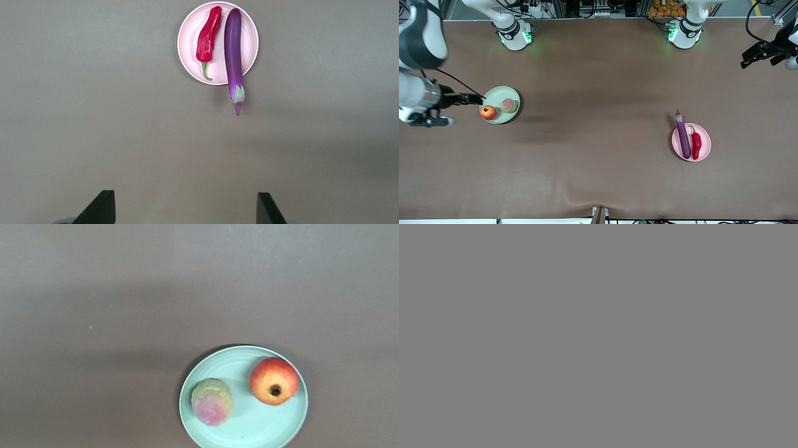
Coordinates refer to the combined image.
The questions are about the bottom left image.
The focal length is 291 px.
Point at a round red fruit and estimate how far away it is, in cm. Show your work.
Position in the image: (274, 382)
Endpoints: (257, 365), (290, 398)
Span in the image = sqrt((290 - 257)^2 + (398 - 365)^2) = 47 px
Physical span: about 7.3 cm
Distance from the camera = focal length * physical span / span in the image = 291 * 7.3 / 47 = 45.2 cm
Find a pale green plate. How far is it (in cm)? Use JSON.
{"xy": [250, 432], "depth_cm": 55.9}
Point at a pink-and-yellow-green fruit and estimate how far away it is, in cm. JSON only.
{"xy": [211, 402], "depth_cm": 47.7}
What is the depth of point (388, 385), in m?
0.516
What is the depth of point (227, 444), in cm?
56.5
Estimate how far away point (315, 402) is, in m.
0.537
